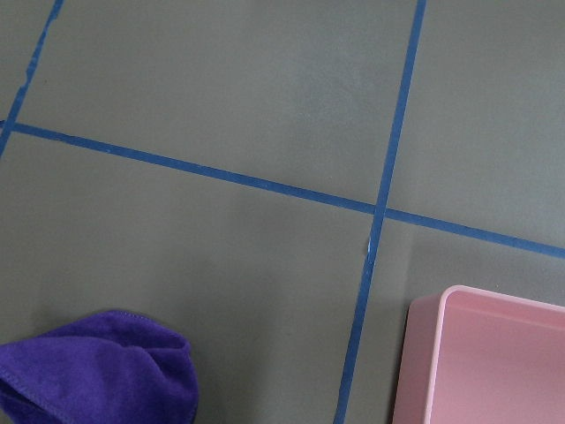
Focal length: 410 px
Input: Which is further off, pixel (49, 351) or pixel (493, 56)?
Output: I think pixel (493, 56).
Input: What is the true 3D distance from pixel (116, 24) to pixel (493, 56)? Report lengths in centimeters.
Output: About 42.3cm.
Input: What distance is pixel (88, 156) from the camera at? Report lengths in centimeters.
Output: Maybe 42.7cm.
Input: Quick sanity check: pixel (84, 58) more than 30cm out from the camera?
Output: Yes.
